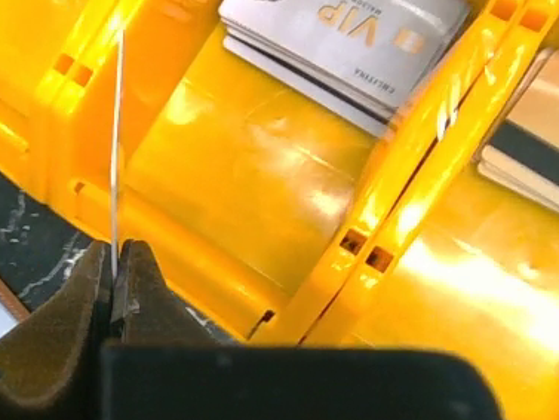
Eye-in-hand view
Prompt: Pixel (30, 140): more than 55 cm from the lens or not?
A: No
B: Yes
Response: A: No

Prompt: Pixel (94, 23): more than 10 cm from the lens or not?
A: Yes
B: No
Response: A: Yes

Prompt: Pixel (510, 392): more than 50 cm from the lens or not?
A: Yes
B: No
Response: B: No

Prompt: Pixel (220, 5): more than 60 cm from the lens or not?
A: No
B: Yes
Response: A: No

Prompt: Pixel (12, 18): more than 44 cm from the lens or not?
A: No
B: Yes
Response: A: No

